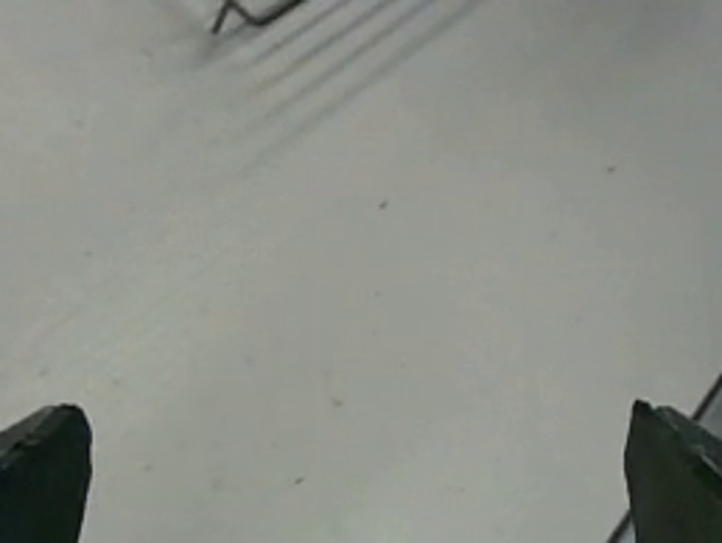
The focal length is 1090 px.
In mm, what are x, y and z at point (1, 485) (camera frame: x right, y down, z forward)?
(-38, 23, 116)

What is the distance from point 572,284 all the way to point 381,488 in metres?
0.14

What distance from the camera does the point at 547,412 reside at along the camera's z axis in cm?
44.2

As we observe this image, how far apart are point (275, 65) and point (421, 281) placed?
112 mm

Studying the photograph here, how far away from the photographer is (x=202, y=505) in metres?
0.37

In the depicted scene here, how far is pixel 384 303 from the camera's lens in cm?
43.7

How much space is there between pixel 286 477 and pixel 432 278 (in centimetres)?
10.9

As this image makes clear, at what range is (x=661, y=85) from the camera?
55.7 cm

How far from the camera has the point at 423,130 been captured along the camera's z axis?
48.4 cm

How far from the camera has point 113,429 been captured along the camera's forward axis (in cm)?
37.4

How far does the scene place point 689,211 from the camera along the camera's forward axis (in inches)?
20.64

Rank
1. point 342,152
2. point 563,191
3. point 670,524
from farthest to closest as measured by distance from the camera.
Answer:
point 563,191, point 342,152, point 670,524

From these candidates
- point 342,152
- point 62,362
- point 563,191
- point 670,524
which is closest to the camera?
point 670,524

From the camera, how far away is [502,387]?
0.44 metres

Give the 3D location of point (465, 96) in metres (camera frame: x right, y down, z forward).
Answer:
(0.049, -0.080, 0.503)

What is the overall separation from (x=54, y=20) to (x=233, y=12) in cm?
7.6

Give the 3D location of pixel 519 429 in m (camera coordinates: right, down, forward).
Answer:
(0.063, 0.063, 0.434)

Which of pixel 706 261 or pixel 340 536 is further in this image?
pixel 706 261

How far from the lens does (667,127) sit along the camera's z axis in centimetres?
54.5

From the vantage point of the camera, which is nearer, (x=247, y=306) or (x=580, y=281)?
(x=247, y=306)

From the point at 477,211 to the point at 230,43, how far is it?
0.13 meters

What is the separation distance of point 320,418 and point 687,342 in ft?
0.60

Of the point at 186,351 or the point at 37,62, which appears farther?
the point at 37,62
